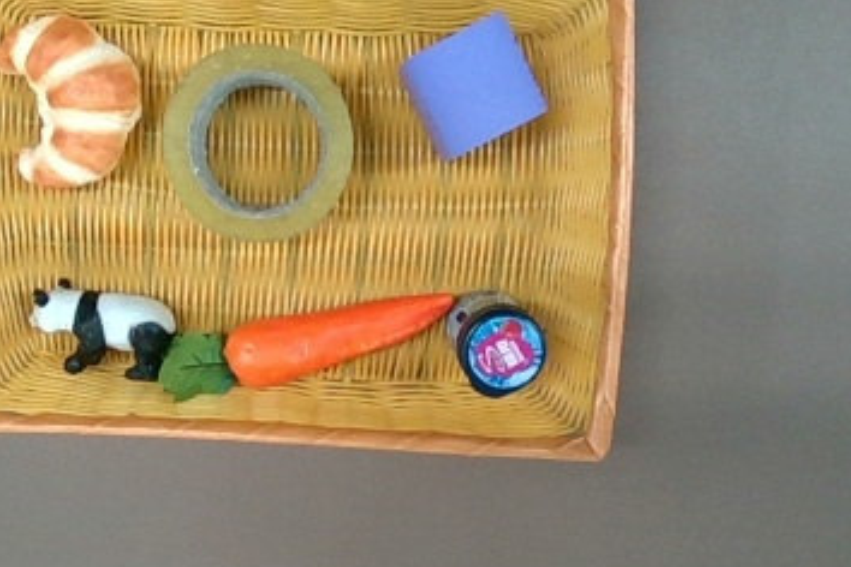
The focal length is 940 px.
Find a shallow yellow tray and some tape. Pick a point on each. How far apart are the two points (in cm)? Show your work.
Shallow yellow tray: pixel (522, 217), depth ≈ 58.1 cm
Tape: pixel (246, 66), depth ≈ 53.4 cm
Difference in the image plane ≈ 18.7 cm
Depth difference = 58.1 - 53.4 = 4.7 cm
Distance = √(difference in the image plane² + depth difference²) = √(18.7² + 4.7²) = 19.3 cm
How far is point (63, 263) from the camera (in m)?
0.595
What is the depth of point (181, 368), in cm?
56.3
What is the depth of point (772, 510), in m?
0.614
